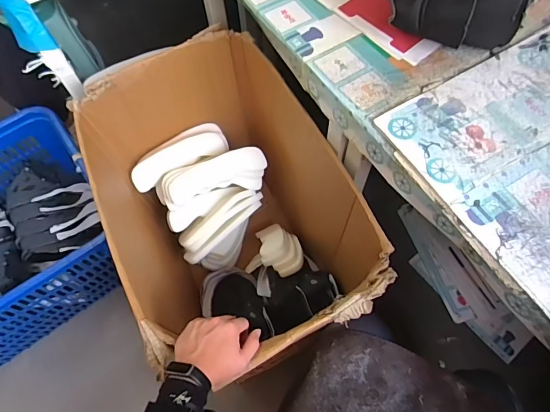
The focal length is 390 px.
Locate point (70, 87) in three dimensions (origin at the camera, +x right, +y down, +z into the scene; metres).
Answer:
(-0.535, -0.310, 1.018)

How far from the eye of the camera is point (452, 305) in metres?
1.233

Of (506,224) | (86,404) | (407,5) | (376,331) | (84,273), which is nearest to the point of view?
(506,224)

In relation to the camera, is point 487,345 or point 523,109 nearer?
point 523,109

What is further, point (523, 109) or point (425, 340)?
point (425, 340)

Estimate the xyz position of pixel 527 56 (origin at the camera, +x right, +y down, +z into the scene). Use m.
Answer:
(0.415, -0.246, 0.637)

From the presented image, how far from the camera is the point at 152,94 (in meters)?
0.971

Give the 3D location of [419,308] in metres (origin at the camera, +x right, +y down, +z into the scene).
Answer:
(0.462, 0.328, 1.241)

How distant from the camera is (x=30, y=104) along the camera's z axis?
123.9cm

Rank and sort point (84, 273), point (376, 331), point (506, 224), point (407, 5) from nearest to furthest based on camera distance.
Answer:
point (506, 224), point (407, 5), point (376, 331), point (84, 273)

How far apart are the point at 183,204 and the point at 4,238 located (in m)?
0.499

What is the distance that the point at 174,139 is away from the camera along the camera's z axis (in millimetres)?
1112

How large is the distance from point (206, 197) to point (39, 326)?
0.600 m

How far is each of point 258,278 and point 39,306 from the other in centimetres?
59.2

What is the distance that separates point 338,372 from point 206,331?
0.220 m

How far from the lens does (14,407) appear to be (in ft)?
3.677

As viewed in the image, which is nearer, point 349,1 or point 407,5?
point 407,5

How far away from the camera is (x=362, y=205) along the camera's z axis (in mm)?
709

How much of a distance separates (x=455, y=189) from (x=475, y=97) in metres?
0.178

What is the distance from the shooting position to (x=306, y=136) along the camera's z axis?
849mm

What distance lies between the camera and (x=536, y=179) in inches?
21.18

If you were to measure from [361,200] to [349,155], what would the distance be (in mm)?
96

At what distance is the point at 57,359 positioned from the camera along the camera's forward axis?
1.189 meters
